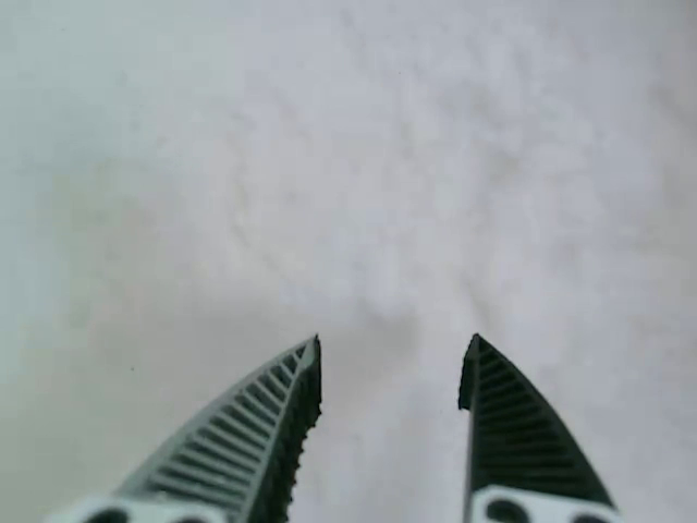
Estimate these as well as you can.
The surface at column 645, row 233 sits 142 millimeters from the camera.
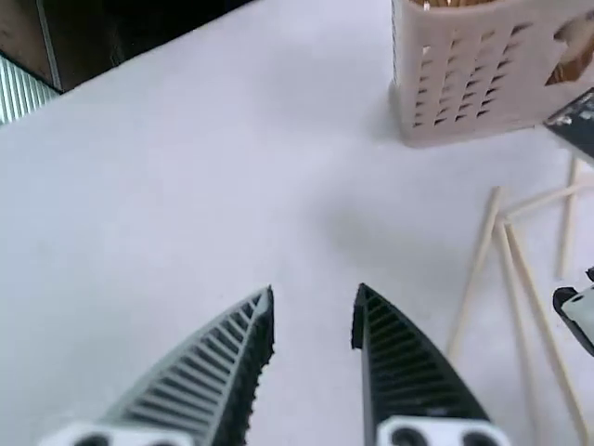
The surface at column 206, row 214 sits 376 millimeters from the camera.
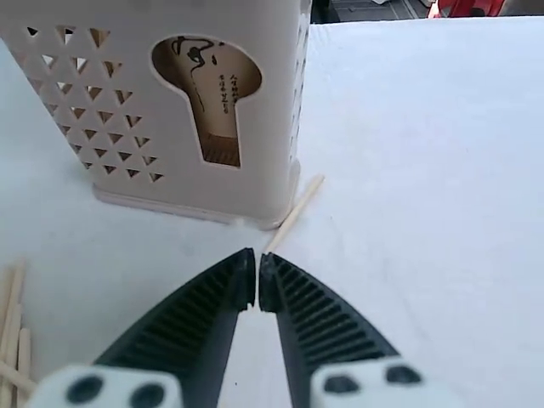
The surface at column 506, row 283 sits 234 millimeters from the camera.
